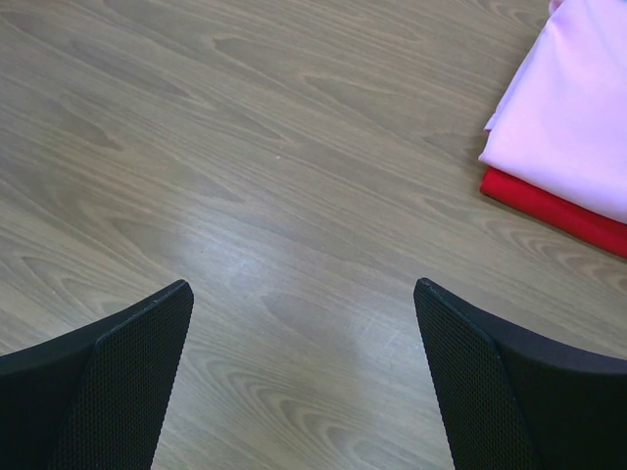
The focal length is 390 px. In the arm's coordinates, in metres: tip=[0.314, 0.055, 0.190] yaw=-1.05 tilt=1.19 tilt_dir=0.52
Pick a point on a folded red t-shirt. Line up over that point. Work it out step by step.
Folded red t-shirt: at (549, 210)
Going straight down, the gripper lands at: (313, 328)
Offset right in the picture ~ 0.199 m
Offset up in the picture ~ 0.090 m
Picture right, in the arm's axes = (cos(yaw), sin(yaw)) = (cos(-1.05), sin(-1.05)) = (0.498, -0.867)
Picture up, in the arm's axes = (-sin(yaw), cos(yaw)) = (0.867, 0.498)
Move = offset right * picture right + offset up * picture up = 0.199 * (0.498, -0.867) + 0.090 * (0.867, 0.498) = (0.177, -0.128) m
New position = tip + move = (0.314, 0.055) + (0.177, -0.128) = (0.491, -0.073) m
Length of the move = sqrt(0.177**2 + (-0.128)**2) = 0.218 m
Lined up to begin with (within 0.02 m)? 0.218 >= 0.02, so no
